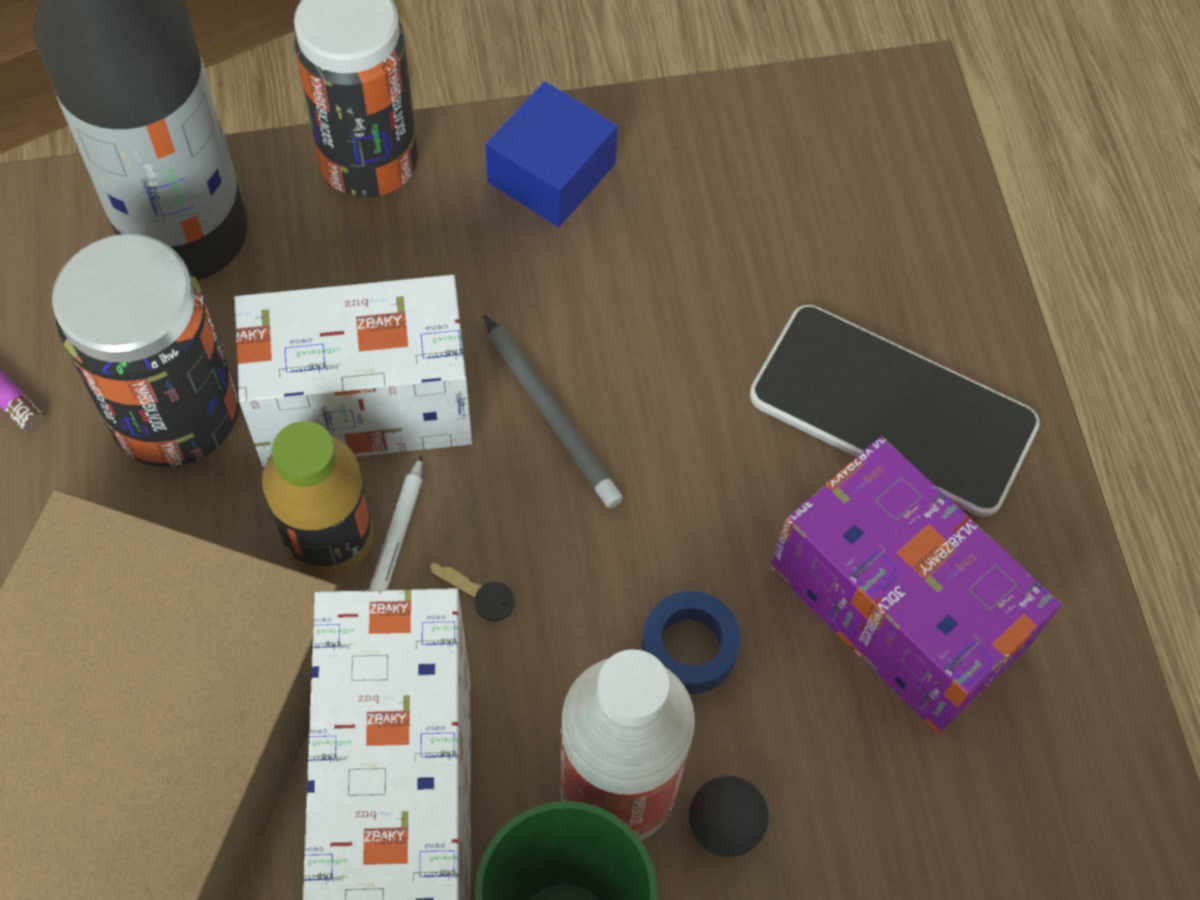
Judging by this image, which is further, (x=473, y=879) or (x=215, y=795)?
(x=473, y=879)

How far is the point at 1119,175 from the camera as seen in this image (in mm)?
2171

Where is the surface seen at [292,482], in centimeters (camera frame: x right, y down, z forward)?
(-15.1, 1.6, 83.4)

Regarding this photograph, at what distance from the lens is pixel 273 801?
85.7 cm

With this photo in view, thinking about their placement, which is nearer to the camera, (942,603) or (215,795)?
(215,795)

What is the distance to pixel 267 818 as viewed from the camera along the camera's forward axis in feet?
2.808

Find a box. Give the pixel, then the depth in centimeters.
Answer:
(911,583), 85.3 centimeters

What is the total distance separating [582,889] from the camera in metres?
0.849

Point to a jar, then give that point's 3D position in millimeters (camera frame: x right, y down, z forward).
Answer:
[357,93], at (-132, -195, 929)

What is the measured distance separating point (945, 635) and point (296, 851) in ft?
1.123

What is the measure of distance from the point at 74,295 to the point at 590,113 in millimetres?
330

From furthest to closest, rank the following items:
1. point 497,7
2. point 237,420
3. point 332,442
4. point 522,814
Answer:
point 497,7
point 237,420
point 332,442
point 522,814

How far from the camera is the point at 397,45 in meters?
0.931

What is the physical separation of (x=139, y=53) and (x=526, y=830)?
41.4 cm

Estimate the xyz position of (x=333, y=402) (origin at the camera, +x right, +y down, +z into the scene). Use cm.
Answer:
(-13.9, -2.5, 89.0)

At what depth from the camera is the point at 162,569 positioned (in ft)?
2.767

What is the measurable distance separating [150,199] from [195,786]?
321 millimetres

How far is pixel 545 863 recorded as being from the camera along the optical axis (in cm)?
81.7

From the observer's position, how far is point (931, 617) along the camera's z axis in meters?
0.846
